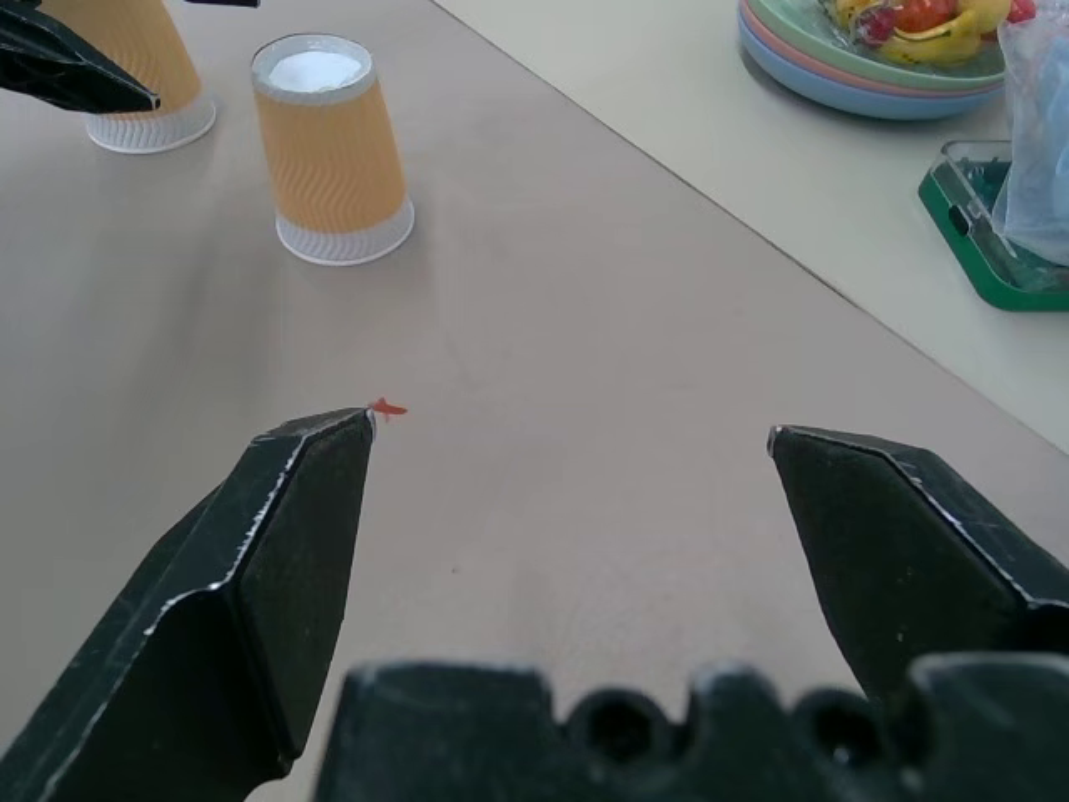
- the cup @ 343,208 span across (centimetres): 5.7
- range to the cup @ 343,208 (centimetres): 30.8
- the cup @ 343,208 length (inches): 4.1
